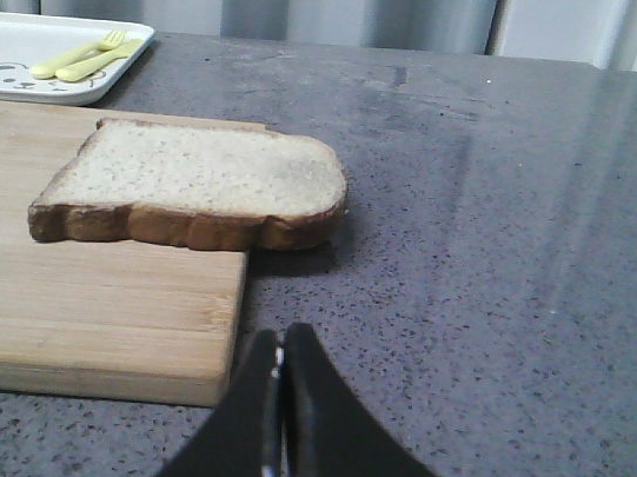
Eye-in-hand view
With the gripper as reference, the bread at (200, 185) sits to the left.
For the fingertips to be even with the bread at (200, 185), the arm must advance 0.162 m.
